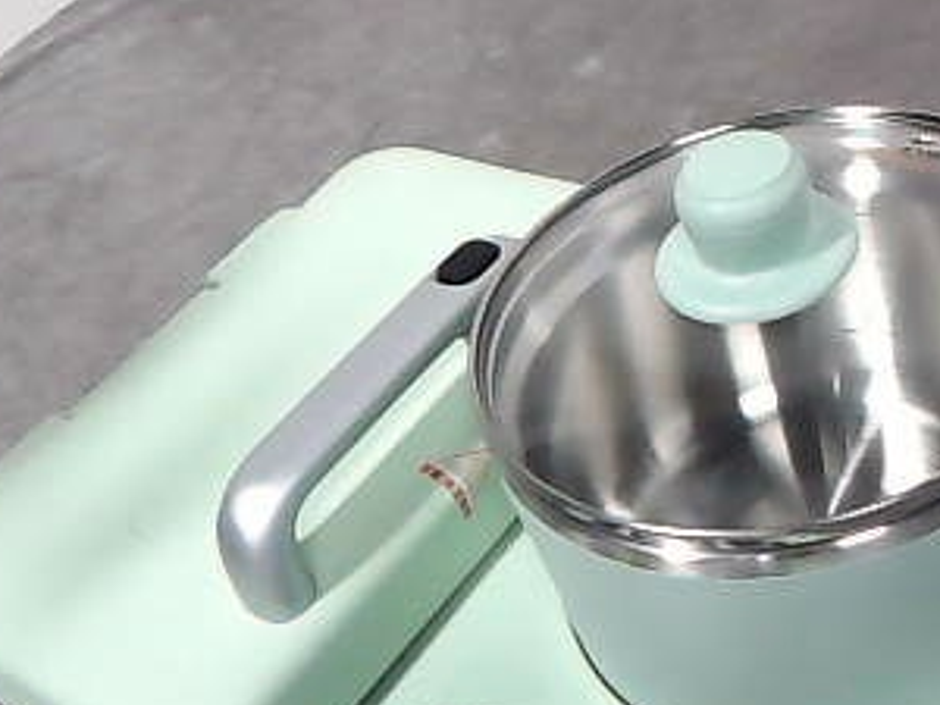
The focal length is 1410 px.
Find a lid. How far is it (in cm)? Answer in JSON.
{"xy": [781, 343], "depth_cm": 34.8}
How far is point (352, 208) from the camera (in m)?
0.533
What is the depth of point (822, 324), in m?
0.348
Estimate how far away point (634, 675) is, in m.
0.372
